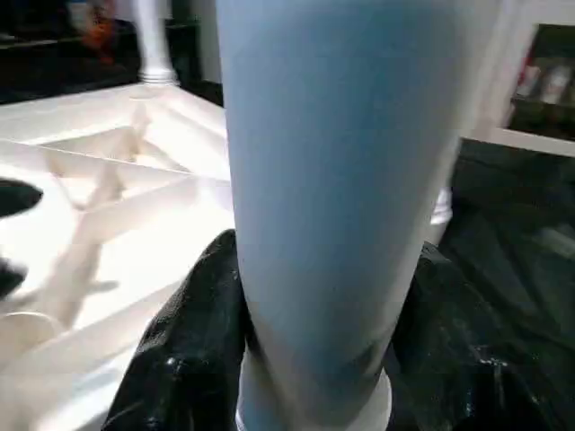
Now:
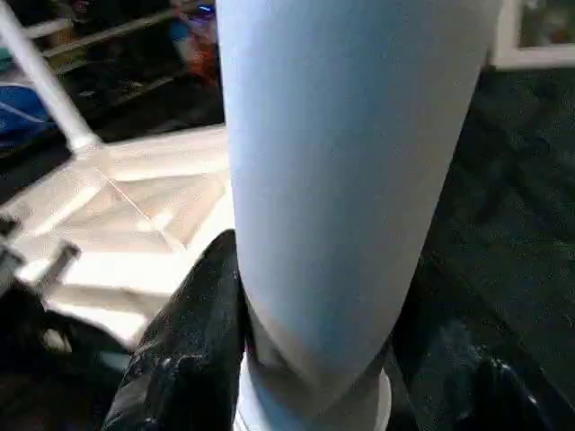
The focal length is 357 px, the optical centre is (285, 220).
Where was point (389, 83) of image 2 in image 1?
[385, 153]
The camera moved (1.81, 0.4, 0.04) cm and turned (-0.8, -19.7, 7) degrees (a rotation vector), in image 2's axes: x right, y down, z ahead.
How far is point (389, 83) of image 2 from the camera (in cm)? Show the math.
Match in image 1: (385, 153)
Lens distortion: small
With the camera's turn undone = (385, 153) rotated by (0.8, 19.7, -7) degrees = (527, 113)
Parallax in x = 527 − 389 = 138 px
Pixels from centre = 527 − 285 = 242 px
Depth = (focal length × move right − pixels from centre × move ahead) / parallax = (357 × 1.81 − 242 × 0.04) / 138 = (646.17 − 9.68) / 138 = 636.49 / 138 = 4.6 cm
